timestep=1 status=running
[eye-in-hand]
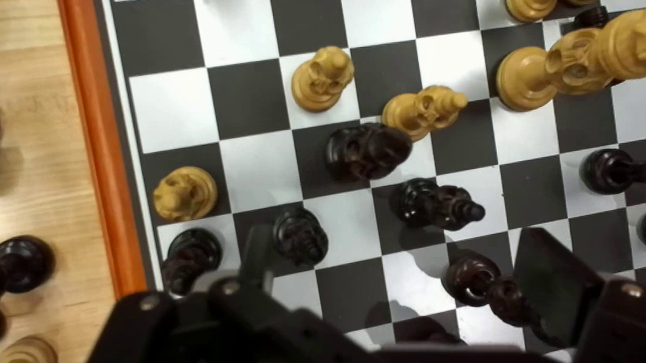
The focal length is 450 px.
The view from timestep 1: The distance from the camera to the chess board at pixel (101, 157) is 23.2 cm.
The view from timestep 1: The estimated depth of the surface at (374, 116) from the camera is 25.1 cm.
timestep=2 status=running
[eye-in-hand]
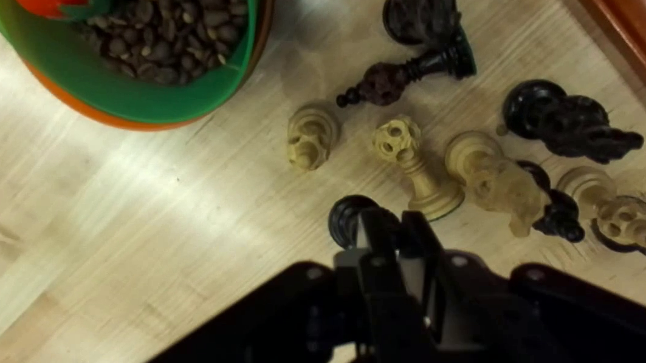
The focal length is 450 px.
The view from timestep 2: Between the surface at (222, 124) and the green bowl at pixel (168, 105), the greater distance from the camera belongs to the surface at (222, 124).
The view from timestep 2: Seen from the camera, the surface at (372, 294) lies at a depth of 10.3 cm.
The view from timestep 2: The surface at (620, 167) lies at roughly 24.2 cm from the camera.
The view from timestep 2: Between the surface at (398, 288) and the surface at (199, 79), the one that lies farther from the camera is the surface at (199, 79).
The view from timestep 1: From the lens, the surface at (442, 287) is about 25.8 cm away.
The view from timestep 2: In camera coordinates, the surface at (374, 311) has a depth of 9.6 cm.
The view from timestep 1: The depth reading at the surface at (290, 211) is 24.3 cm.
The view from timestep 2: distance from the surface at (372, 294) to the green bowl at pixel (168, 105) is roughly 14.2 cm
